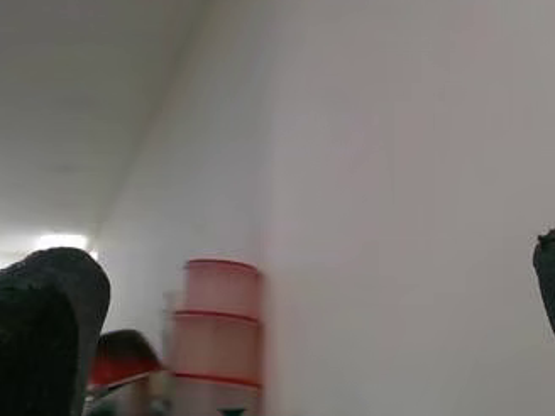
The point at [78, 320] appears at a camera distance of 0.087 m.
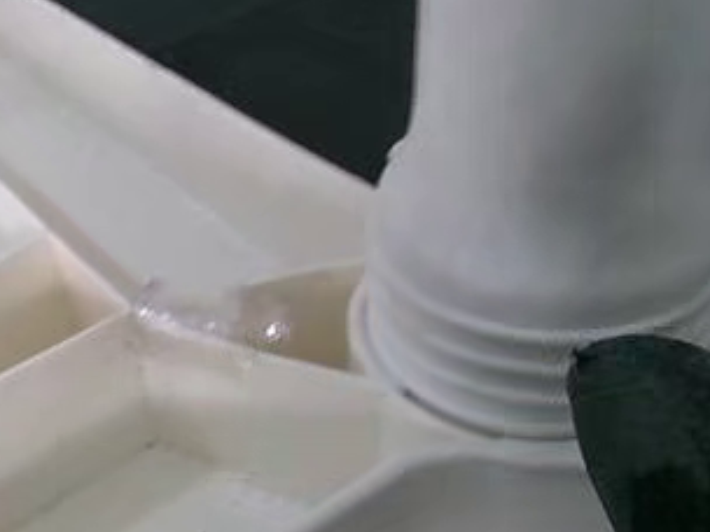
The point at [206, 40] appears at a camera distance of 0.342 m.
